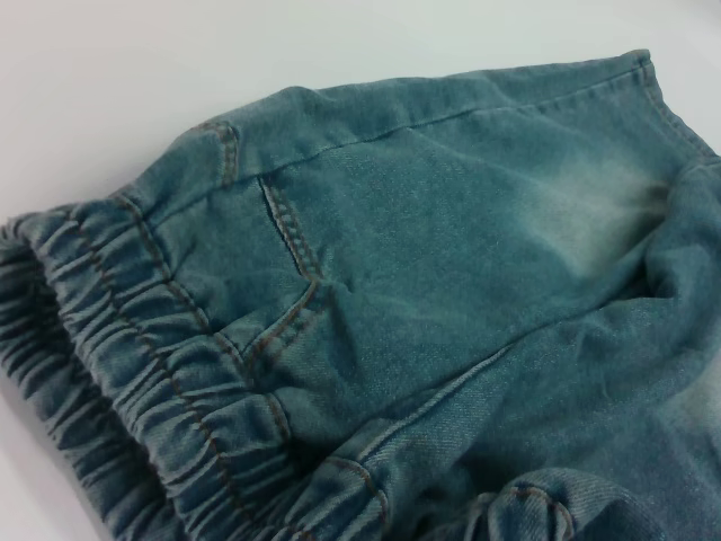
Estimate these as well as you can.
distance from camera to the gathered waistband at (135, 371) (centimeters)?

21.6 cm

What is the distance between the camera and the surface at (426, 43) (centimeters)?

45.2 cm

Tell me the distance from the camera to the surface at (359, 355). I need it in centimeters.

26.5 cm

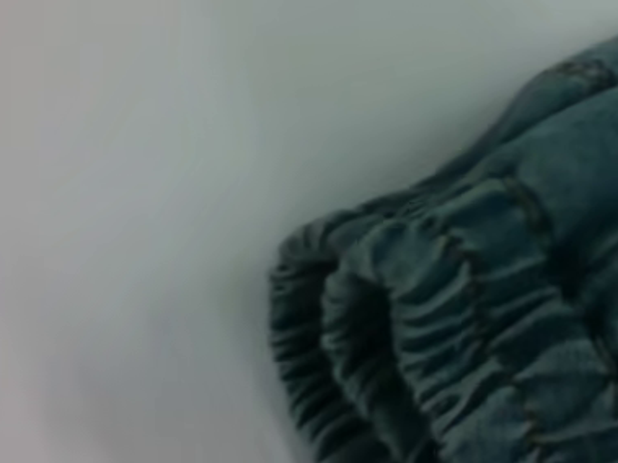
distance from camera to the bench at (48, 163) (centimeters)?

25.4 cm

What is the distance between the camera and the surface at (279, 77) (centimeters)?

28.1 cm

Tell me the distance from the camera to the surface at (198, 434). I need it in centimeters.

22.4 cm

